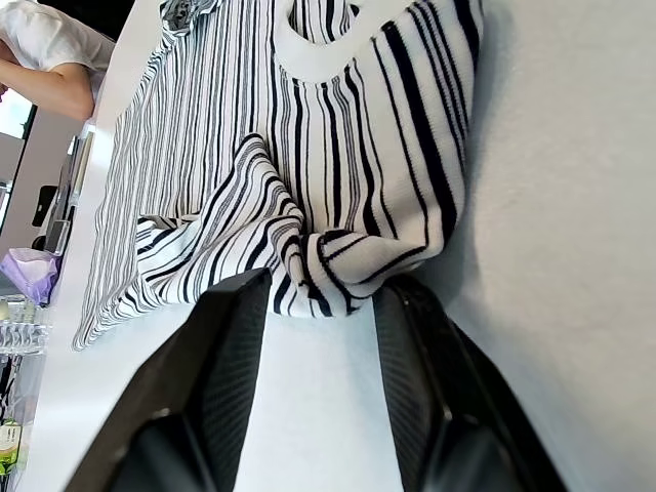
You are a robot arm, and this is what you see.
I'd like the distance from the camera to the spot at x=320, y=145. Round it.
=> 13 centimeters
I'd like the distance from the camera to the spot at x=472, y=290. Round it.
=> 8 centimeters
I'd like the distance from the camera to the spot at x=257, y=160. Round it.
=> 15 centimeters
